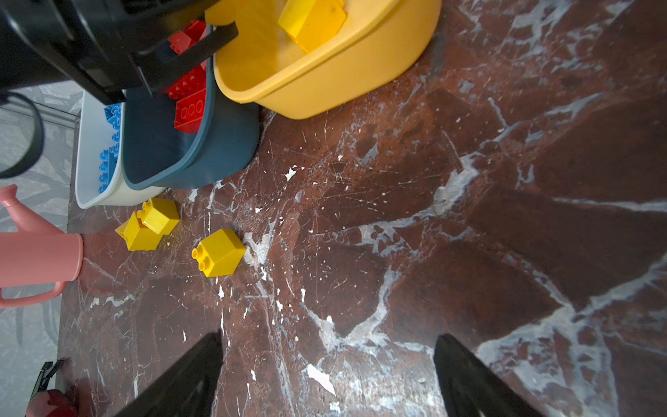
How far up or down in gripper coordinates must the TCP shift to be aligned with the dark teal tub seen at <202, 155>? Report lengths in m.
Up 0.040 m

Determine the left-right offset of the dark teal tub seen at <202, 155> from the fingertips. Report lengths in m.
Left 0.101 m

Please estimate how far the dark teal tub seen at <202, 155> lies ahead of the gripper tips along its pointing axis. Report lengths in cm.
12.5 cm

